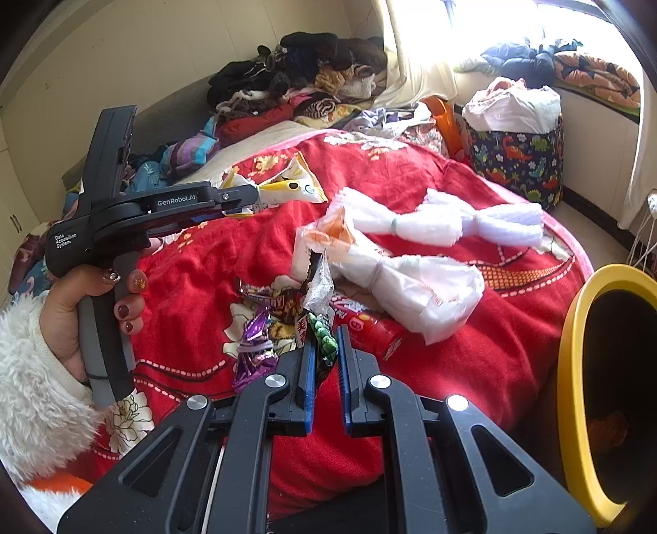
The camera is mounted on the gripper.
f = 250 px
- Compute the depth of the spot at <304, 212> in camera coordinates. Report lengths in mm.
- 346 mm or so.
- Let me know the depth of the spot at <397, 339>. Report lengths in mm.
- Its depth is about 167 mm.
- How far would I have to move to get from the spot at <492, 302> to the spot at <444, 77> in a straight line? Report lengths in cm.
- It comes to 169.6 cm.
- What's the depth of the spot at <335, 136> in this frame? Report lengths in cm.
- Looks like 63.5 cm.
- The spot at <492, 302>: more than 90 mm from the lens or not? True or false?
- true
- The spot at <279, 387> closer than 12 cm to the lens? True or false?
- true
